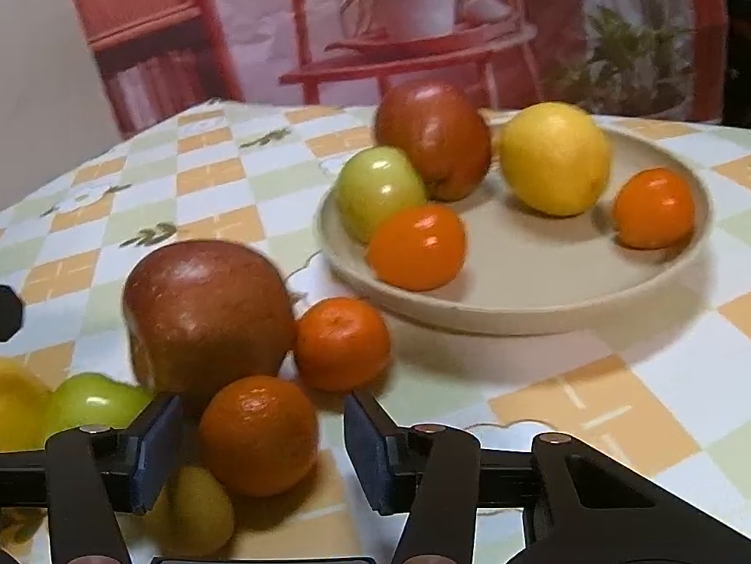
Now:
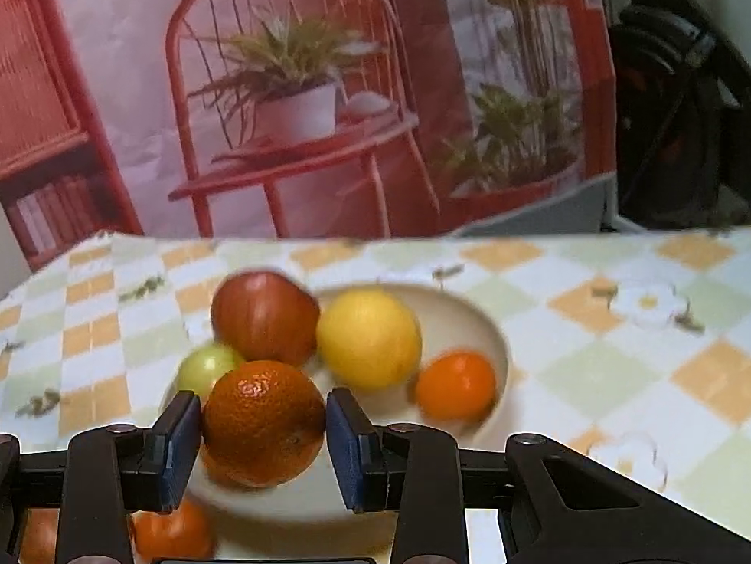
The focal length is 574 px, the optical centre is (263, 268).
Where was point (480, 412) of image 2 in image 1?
[678, 242]
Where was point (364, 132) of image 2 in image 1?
[481, 37]
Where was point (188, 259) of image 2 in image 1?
[315, 116]
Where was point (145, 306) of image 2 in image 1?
[271, 151]
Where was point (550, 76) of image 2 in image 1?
[665, 10]
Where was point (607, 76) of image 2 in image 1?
[719, 20]
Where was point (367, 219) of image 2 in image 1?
hidden
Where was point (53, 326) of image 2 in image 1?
[164, 170]
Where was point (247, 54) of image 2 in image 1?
out of view
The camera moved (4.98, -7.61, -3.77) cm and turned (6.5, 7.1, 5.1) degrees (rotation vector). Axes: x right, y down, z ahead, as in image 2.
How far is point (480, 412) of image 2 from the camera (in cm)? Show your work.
Match in image 1: (678, 242)
Lens distortion: too large to triangulate
Estimated depth ≈ 26.5 cm
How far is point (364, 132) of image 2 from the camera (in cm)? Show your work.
Match in image 1: (481, 37)
Lens distortion: too large to triangulate
Estimated depth ≈ 99.3 cm
